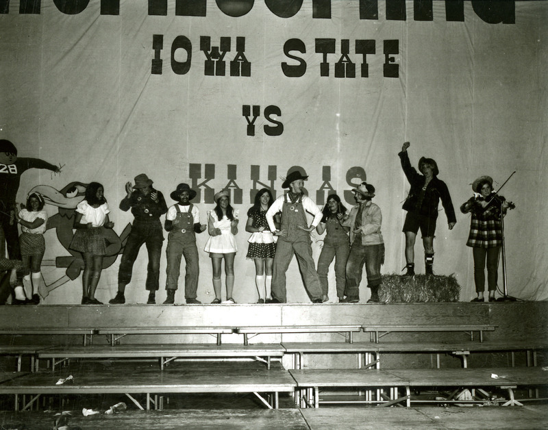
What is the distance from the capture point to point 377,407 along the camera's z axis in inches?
144

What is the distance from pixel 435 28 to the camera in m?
8.99

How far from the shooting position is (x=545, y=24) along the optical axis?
7.99 m

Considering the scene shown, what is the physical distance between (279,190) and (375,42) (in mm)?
2882

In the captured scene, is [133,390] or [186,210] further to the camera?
[186,210]

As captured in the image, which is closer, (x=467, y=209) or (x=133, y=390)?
(x=133, y=390)

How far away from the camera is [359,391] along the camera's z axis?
24.0ft

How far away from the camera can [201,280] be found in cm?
862

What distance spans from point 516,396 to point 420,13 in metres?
6.01

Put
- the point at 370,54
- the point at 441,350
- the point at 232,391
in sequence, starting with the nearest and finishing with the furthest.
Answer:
the point at 232,391
the point at 441,350
the point at 370,54

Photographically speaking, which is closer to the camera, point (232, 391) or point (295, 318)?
point (232, 391)

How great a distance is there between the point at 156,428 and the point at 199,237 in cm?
581

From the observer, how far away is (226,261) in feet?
26.8

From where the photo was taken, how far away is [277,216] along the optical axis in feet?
27.6

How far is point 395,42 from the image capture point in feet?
29.3

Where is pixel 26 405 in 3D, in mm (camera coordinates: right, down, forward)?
(-2278, 1749, 5059)

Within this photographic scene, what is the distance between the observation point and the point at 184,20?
350 inches

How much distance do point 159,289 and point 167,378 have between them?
3.74 meters

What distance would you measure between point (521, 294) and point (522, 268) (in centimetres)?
40

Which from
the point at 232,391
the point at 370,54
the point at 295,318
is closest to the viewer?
the point at 232,391

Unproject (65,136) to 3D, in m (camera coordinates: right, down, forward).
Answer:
(-3.28, -1.23, 8.64)

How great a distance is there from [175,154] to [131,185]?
33.3 inches

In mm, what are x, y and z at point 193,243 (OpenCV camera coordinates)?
(-1195, 422, 8164)
